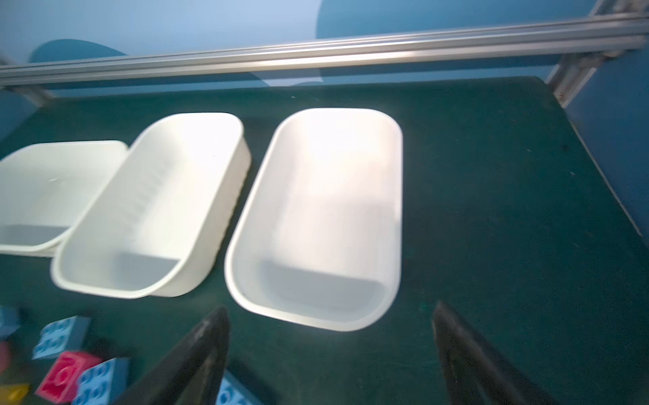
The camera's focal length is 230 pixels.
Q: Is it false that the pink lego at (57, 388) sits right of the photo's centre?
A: yes
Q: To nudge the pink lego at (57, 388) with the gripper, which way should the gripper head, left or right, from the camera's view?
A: left
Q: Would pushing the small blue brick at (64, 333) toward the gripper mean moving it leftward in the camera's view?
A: no
